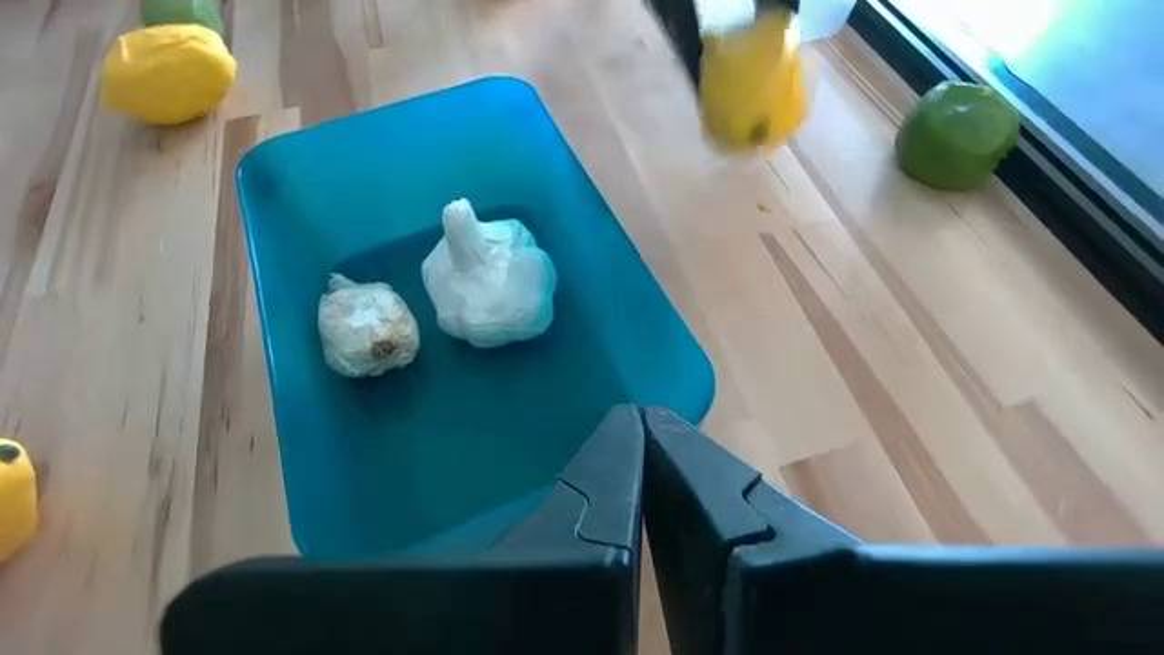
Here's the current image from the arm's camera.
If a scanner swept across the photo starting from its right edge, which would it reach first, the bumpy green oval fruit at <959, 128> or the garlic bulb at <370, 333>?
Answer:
the bumpy green oval fruit
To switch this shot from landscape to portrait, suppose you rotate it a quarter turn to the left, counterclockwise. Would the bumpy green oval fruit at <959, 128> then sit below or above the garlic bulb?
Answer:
above
